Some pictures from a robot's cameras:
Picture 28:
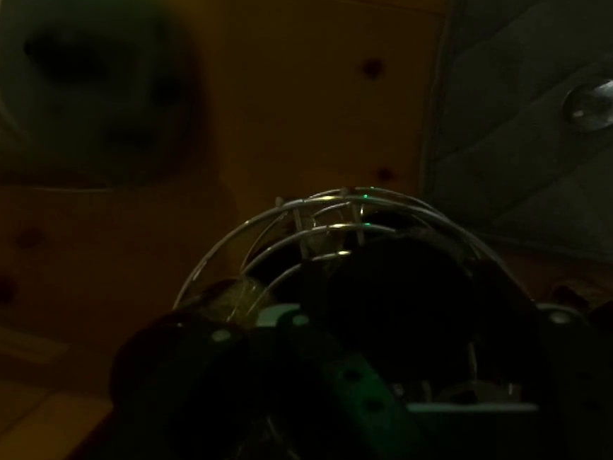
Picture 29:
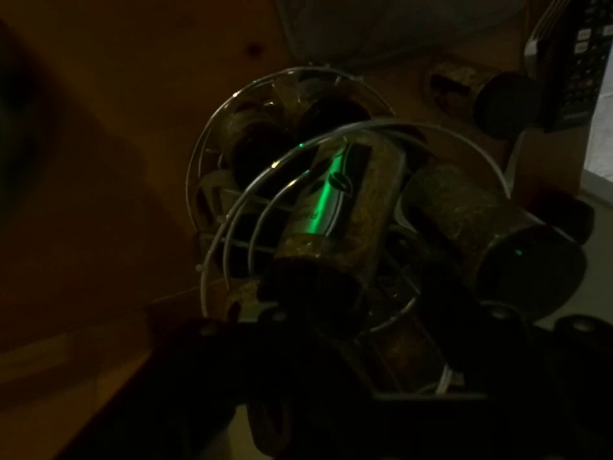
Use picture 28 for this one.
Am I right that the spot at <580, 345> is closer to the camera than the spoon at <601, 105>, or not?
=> Yep.
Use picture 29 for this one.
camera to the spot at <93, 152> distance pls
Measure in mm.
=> Roughly 348 mm.
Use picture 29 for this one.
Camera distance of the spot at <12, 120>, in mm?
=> 250 mm, roughly.
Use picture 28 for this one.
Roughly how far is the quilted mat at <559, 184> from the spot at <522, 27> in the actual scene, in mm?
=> Close to 109 mm.
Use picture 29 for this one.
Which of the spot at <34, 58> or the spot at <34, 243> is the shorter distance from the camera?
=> The spot at <34, 58> is the nearer one.
